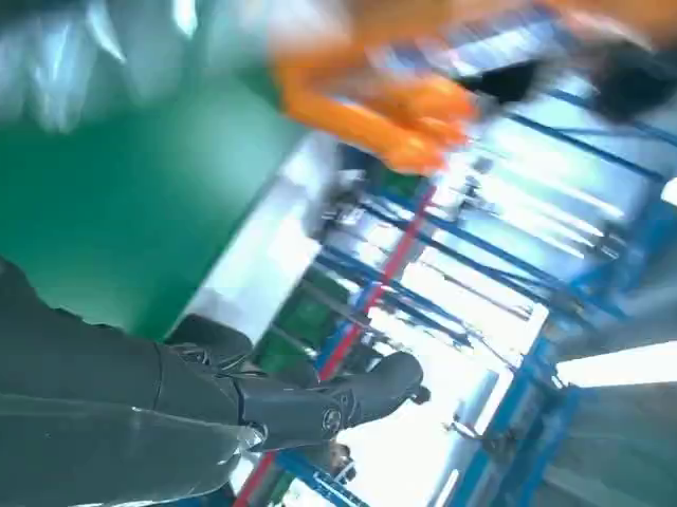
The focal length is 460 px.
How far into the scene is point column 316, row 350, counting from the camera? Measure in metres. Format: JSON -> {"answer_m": 2.602}
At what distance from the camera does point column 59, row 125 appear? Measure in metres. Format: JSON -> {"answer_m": 0.386}
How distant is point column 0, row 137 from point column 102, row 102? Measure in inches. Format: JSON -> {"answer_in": 4.0}
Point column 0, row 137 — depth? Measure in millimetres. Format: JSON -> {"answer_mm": 343}
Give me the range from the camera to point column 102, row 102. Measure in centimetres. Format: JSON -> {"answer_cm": 41.7}
